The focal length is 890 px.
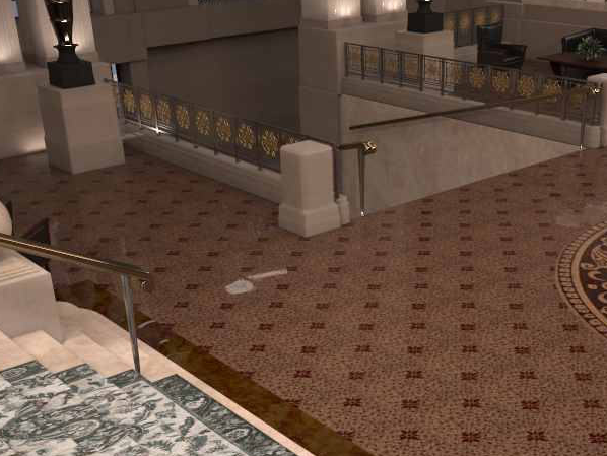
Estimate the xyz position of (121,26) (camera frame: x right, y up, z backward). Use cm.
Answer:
(-378, 412, -1993)

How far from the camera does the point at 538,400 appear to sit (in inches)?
225

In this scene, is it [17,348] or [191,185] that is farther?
[191,185]

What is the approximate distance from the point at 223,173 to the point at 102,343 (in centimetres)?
444

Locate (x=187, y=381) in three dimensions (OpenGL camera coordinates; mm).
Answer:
(-771, -1008, -5888)

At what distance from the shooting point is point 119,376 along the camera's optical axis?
18.6 ft

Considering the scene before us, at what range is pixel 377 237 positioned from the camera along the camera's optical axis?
8775 mm

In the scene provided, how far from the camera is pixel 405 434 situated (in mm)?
5416

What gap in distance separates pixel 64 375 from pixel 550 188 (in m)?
6.38

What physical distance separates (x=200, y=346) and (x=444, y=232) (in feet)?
10.3

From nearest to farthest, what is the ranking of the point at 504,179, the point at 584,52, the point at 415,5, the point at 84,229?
the point at 84,229, the point at 504,179, the point at 584,52, the point at 415,5

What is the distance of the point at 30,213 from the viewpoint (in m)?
9.87

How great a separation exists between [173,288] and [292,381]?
6.61 feet

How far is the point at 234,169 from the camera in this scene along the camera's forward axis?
34.3ft

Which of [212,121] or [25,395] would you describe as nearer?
[25,395]

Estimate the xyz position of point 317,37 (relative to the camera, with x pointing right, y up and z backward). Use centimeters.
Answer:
(24, 307, -1537)

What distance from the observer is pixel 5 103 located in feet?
39.2

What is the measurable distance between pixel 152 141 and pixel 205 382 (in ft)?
20.3

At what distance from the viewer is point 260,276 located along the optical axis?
313 inches

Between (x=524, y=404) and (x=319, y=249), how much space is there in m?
3.26

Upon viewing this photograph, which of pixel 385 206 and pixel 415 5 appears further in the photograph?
pixel 415 5

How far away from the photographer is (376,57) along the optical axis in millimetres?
14572

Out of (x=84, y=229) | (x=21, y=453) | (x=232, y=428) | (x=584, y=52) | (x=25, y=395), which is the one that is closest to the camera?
(x=21, y=453)
